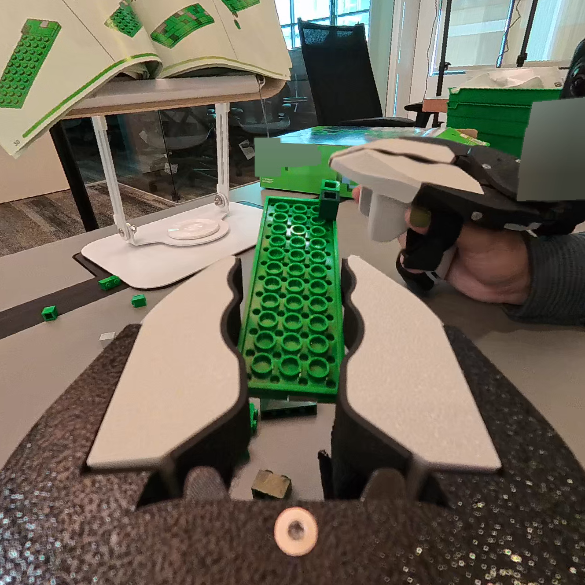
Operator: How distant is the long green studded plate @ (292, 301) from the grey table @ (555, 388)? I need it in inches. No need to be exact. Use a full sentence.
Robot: The vector from the grey table @ (555, 388) to the long green studded plate @ (292, 301) has a length of 7 inches.
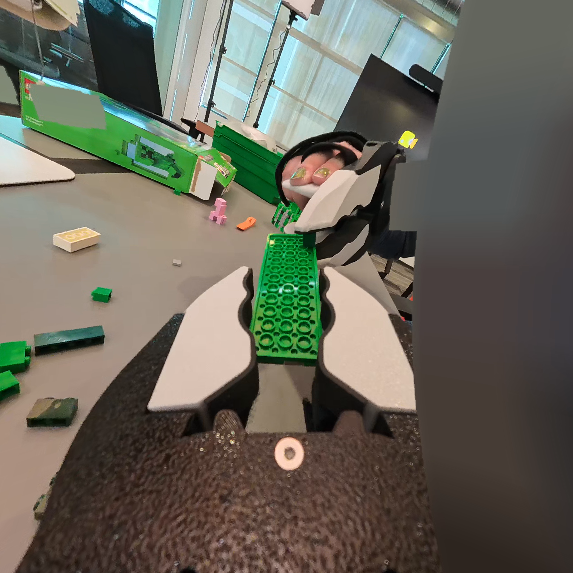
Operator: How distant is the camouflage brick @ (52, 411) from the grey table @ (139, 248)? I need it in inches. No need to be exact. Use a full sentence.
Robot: The vector from the grey table @ (139, 248) to the camouflage brick @ (52, 411) has a length of 7 inches.
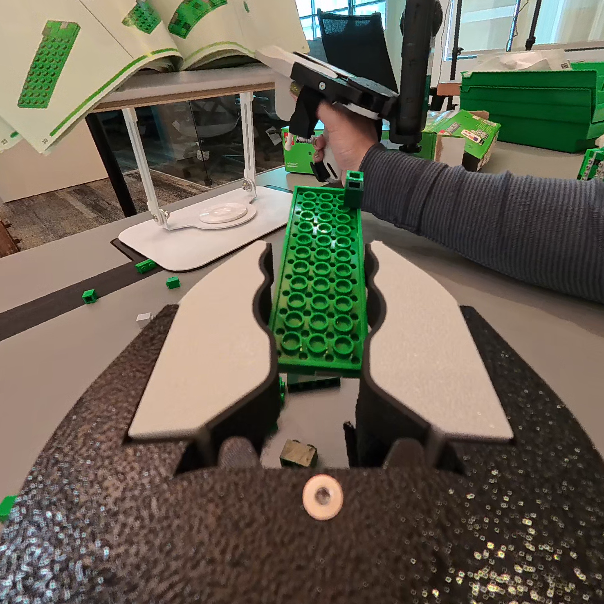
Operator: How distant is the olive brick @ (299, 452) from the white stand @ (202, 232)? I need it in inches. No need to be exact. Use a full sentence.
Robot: The vector from the white stand @ (202, 232) to the olive brick @ (299, 452) has a length of 12 inches.
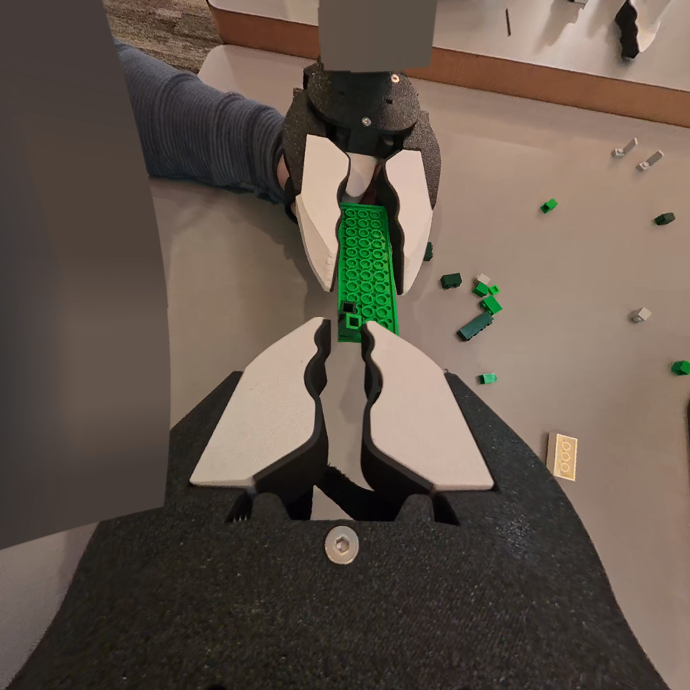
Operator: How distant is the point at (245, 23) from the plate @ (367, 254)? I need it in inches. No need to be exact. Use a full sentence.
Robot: The vector from the plate @ (367, 254) to the point at (245, 23) has a length of 14 inches.
